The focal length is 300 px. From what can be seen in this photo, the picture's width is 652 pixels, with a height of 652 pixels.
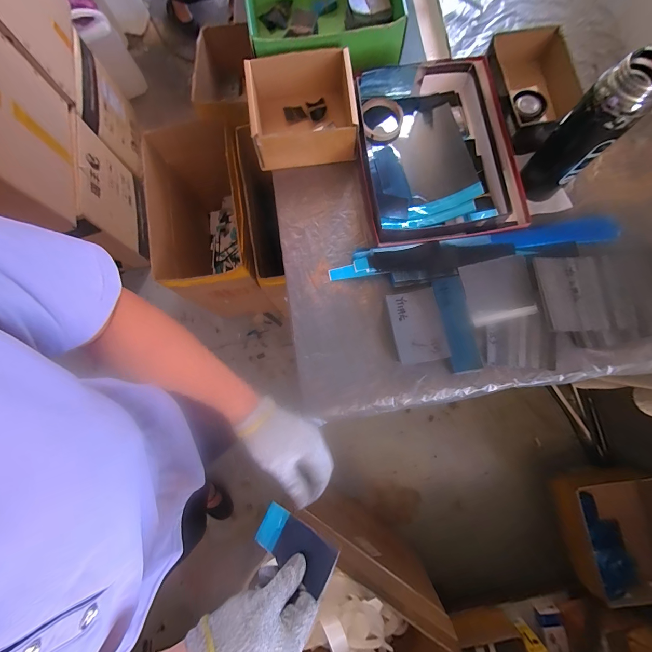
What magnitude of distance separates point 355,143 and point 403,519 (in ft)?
4.27

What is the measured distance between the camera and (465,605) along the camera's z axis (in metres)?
1.08

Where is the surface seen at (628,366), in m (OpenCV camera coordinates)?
(0.555, 0.074, 0.557)

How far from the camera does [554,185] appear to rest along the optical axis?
56.8cm

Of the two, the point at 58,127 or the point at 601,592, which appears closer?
the point at 601,592

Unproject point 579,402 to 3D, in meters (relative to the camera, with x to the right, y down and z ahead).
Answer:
(1.062, 0.321, 1.271)

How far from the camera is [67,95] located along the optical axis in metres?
1.14

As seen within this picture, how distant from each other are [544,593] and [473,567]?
220 mm

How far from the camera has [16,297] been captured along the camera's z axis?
199 millimetres

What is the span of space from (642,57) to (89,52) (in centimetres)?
196.1

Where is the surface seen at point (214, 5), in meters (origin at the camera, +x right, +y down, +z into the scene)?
(-0.557, -1.597, 1.512)

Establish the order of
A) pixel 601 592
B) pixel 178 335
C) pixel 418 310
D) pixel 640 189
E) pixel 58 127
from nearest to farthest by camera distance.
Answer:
1. pixel 178 335
2. pixel 418 310
3. pixel 640 189
4. pixel 601 592
5. pixel 58 127

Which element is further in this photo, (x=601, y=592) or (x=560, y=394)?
(x=560, y=394)

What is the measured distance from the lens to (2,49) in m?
0.93

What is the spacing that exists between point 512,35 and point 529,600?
163.9cm

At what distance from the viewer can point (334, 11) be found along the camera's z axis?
28.08 inches

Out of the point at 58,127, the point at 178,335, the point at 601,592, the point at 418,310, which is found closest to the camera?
the point at 178,335

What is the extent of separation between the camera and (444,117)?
688 millimetres

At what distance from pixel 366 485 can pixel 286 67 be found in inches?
52.31

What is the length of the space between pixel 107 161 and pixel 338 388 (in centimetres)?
142.1

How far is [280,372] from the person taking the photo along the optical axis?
1353 millimetres

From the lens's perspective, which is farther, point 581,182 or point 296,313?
point 581,182

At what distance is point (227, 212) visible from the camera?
4.476ft
